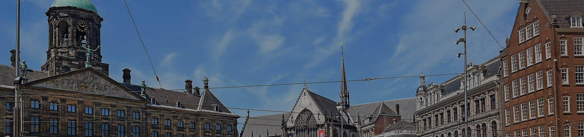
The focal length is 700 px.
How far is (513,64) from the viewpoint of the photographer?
55031 millimetres

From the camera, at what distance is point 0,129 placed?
68000 millimetres

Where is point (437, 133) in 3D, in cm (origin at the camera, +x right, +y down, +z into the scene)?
(1449, 648, 6919)

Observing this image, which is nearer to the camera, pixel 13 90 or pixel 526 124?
pixel 526 124

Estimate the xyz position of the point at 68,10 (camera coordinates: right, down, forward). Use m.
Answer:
(-25.50, -6.64, 79.38)

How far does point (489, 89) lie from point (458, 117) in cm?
603

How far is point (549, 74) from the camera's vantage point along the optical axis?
164 ft

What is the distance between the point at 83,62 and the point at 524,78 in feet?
160

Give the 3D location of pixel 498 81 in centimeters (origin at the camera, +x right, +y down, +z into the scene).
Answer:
(1685, 108, 5678)

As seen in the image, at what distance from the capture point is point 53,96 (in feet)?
239

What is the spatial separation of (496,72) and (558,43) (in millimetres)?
9520

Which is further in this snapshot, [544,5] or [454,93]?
[454,93]

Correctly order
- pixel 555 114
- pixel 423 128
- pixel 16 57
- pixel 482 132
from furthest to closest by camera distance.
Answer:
1. pixel 423 128
2. pixel 482 132
3. pixel 555 114
4. pixel 16 57

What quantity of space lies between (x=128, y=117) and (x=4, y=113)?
14.2 m

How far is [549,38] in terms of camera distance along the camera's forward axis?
50.2m

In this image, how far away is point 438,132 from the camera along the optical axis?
2717 inches

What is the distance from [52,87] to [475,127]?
42.7 metres

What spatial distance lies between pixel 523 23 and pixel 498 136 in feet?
31.5

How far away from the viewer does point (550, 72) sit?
49.8 metres

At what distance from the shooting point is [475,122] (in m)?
61.6

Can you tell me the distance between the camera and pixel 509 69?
55312 mm

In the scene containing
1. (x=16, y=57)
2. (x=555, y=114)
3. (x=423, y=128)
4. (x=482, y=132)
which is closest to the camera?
(x=16, y=57)

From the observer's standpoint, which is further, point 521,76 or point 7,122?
point 7,122
